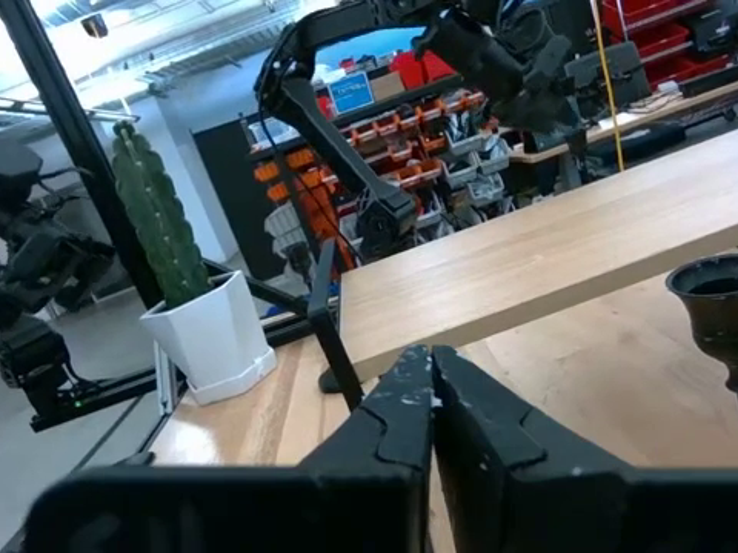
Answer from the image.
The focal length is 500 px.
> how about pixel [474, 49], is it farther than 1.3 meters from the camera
no
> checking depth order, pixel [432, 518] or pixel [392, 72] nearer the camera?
pixel [432, 518]
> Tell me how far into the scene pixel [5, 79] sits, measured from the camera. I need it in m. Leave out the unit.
3.99
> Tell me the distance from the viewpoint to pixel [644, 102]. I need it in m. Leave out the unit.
2.67
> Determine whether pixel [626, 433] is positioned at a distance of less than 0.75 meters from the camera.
yes
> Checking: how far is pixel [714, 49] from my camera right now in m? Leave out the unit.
3.37
